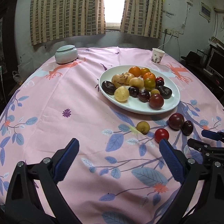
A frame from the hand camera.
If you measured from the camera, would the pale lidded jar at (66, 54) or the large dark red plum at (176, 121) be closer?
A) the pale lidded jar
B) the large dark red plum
B
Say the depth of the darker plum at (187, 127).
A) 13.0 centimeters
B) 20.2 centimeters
B
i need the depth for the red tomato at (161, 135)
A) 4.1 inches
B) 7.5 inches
B
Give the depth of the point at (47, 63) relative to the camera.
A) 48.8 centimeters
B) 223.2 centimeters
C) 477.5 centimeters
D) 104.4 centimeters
A
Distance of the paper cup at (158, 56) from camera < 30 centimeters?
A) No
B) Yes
A
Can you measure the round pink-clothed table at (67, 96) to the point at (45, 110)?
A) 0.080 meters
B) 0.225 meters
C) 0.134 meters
A
